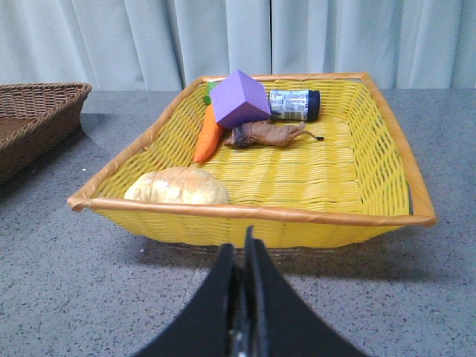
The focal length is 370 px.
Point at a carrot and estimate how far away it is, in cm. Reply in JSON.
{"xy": [209, 137], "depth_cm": 50.3}
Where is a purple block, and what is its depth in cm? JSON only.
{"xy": [239, 98], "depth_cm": 49.5}
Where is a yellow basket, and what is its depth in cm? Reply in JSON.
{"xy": [346, 189], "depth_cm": 41.3}
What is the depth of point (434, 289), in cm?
30.1
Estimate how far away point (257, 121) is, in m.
0.521
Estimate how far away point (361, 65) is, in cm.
70.0
